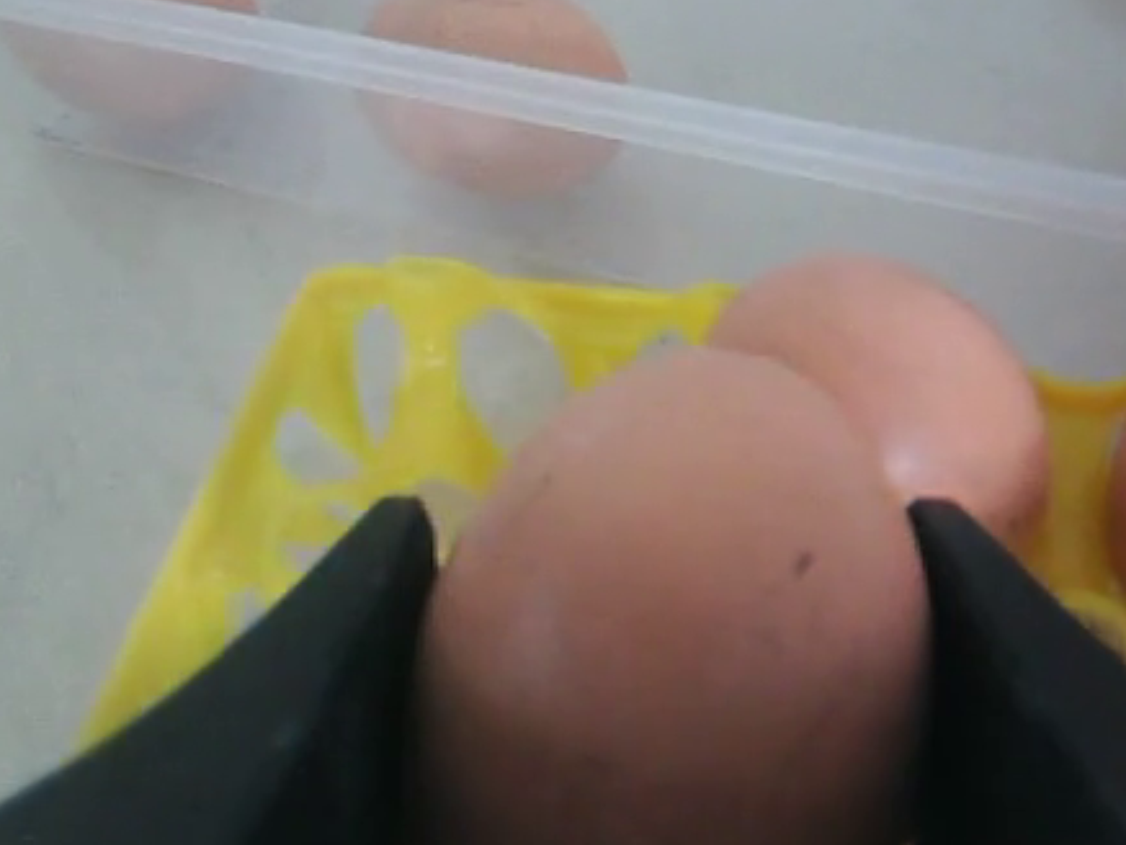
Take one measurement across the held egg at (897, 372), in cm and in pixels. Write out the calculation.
True span ≈ 4.1 cm
Edges: (780, 273), (1040, 493)
Span in the image = √((1040 − 780)² + (493 − 273)²) = 341 px
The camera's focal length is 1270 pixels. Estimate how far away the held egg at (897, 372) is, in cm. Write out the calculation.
Depth = focal length × true span ÷ span in the image = 1270 × 4.1 ÷ 341 = 15.3 cm
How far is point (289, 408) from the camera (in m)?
0.20
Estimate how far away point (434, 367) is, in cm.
18.9
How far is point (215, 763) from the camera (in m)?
0.07
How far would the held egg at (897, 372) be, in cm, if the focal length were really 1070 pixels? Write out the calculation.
Depth = focal length × true span ÷ span in the image = 1070 × 4.1 ÷ 341 = 12.9 cm
